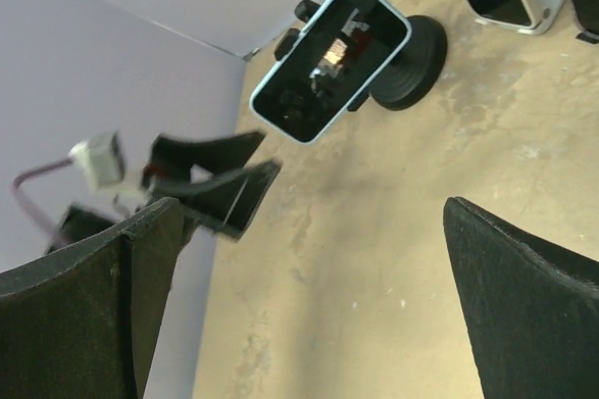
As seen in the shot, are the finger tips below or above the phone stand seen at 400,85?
In the shot, the finger tips are below the phone stand seen at 400,85.
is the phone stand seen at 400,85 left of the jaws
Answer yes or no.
No
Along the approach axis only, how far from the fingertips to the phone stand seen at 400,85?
Moving straight along its axis, the tool tip reaches the level of the phone stand seen at 400,85 after 11.4 inches.
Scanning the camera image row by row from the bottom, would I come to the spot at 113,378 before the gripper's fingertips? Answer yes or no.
Yes.
